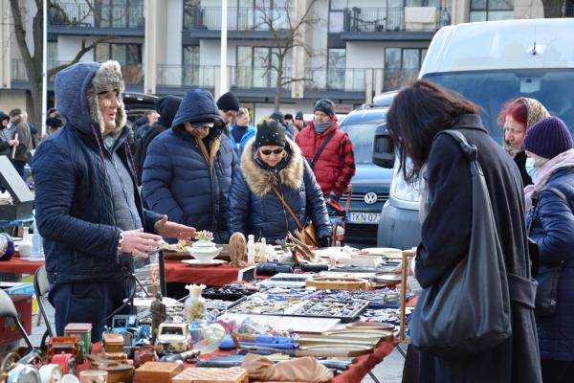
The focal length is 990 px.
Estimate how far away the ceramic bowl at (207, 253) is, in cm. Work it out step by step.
Opposite edges: (188, 251), (222, 248)
True span ≈ 22.6 cm
Apparent span = √((222 − 188)² + (251 − 248)²) = 34 px
Distance from the camera = focal length × true span / apparent span = 990 × 22.6 / 34 = 658.1 cm
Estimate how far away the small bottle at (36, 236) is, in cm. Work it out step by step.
Opposite edges: (34, 217), (34, 256)
True span ≈ 27.7 cm
Apparent span = 256 − 217 = 39 px
Distance from the camera = focal length × true span / apparent span = 990 × 27.7 / 39 = 703.2 cm
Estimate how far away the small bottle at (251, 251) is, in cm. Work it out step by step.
Opposite edges: (251, 234), (251, 264)
True span ≈ 20.3 cm
Apparent span = 264 − 234 = 30 px
Distance from the camera = focal length × true span / apparent span = 990 × 20.3 / 30 = 669.9 cm
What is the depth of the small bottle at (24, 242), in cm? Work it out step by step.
Opposite edges: (24, 226), (24, 257)
True span ≈ 22.0 cm
Apparent span = 257 − 226 = 31 px
Distance from the camera = focal length × true span / apparent span = 990 × 22.0 / 31 = 702.6 cm
